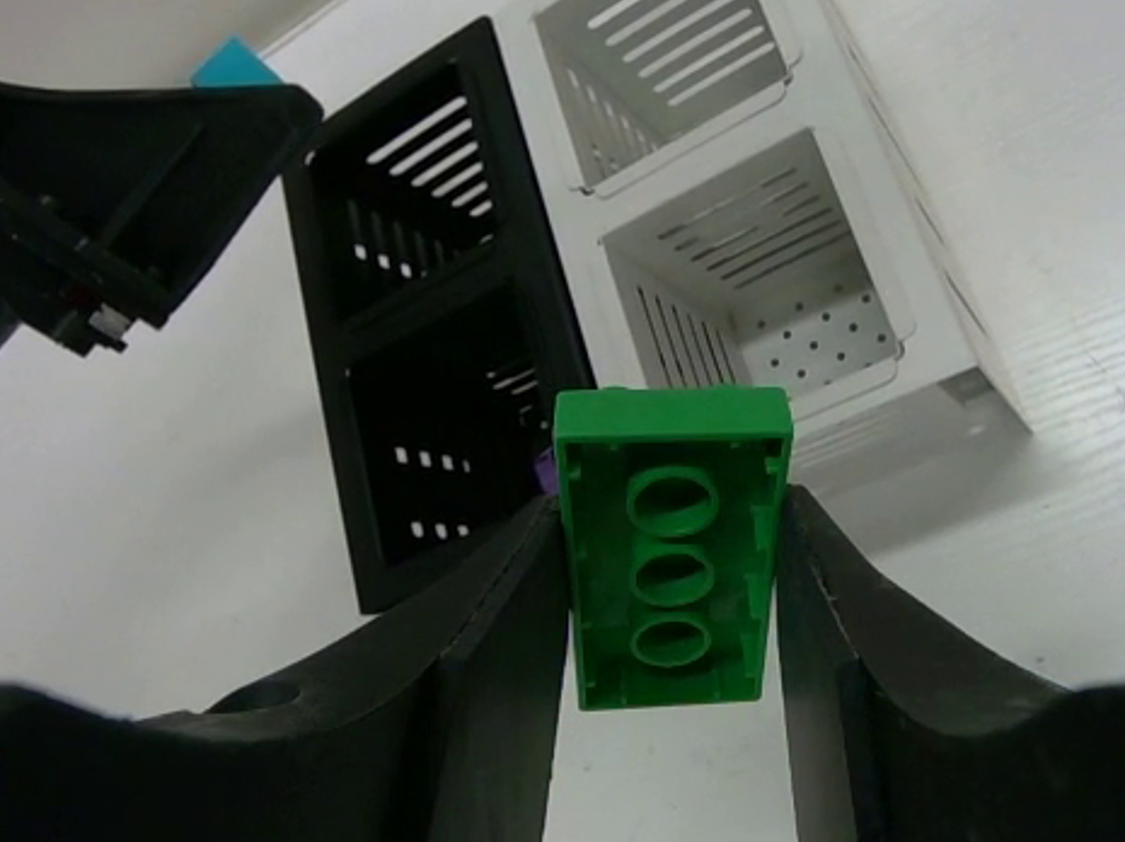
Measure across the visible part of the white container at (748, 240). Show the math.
Real size ≈ 10.7 cm
Edges: (568, 268), (884, 122)
Size in the image = √((884 − 568)² + (268 − 122)²) = 348 px
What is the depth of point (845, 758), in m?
0.075
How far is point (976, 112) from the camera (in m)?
0.394
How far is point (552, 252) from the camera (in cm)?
31.2
